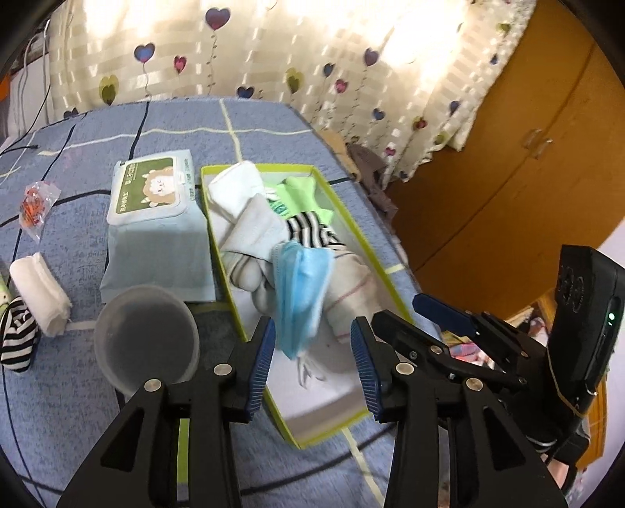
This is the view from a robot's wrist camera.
Question: Find out if the blue face mask at (303, 289) is farther than 10 inches from the camera
(Y/N)
Answer: N.

Question: What's the camera depth reading for the green sock at (305, 195) (inches)? Round it.
Answer: Looking through the camera, the green sock at (305, 195) is about 11 inches away.

Question: Between the green sock at (305, 195) and the green-rimmed box at (385, 281), what's the distance (inches)? Round it.
Answer: distance from the green sock at (305, 195) to the green-rimmed box at (385, 281) is roughly 5 inches

Question: please estimate depth for the spot at pixel (247, 354)
Report lengths in inches. Round it.
Answer: In this image, the depth of the spot at pixel (247, 354) is roughly 3 inches.

Question: quick q: the spot at pixel (239, 149) farther from cam than the green-rimmed box at (385, 281)? (Y/N)
Answer: Y.

Question: From this vantage point, how far off is the spot at pixel (430, 258) (inches)? Round it.
Answer: The z-distance from the camera to the spot at pixel (430, 258) is 38 inches.

Question: How far does the spot at pixel (179, 365) lie from the point of view of this shot (inches)? Round it.
Answer: The distance between the lens and the spot at pixel (179, 365) is 4 inches.

Question: Is the spot at pixel (322, 291) more in the foreground than the spot at pixel (397, 417)? (Y/N)
Answer: N.

